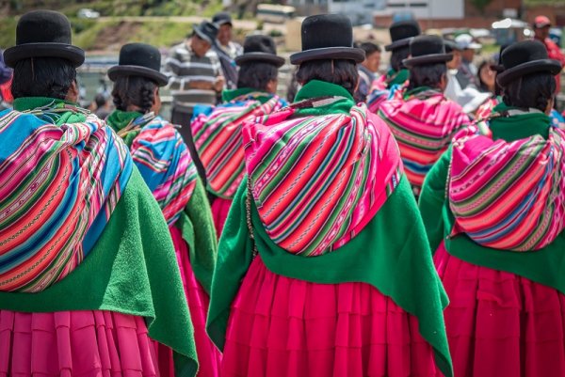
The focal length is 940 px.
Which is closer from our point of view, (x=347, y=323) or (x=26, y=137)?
(x=26, y=137)

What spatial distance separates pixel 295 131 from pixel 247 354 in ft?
3.27

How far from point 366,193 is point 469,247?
115 centimetres

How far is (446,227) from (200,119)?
237cm

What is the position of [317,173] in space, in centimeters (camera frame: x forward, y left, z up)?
(388, -14, 6)

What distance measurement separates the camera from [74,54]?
3496 mm

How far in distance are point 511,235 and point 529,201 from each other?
0.62 feet

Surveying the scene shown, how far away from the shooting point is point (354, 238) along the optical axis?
3.90 meters

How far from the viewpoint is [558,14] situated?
242 ft

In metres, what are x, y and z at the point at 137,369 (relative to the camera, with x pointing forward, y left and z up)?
(3.43, 0.53, -0.66)

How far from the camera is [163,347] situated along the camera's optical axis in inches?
166

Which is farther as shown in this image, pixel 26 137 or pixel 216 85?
pixel 216 85

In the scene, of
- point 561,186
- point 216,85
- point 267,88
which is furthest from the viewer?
point 216,85

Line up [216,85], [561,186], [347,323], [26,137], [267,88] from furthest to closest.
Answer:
[216,85] → [267,88] → [561,186] → [347,323] → [26,137]

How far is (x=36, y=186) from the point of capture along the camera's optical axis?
10.7 feet

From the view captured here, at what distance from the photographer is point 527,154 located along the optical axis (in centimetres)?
455

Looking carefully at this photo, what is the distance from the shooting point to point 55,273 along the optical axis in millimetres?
3336

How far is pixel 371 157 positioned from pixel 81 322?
135 centimetres

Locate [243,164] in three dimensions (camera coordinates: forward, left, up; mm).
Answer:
(6469, 268, 168)

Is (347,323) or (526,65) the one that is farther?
(526,65)

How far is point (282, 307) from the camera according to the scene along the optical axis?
13.1 feet

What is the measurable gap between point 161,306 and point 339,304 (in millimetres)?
747

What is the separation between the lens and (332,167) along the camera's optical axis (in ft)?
12.7
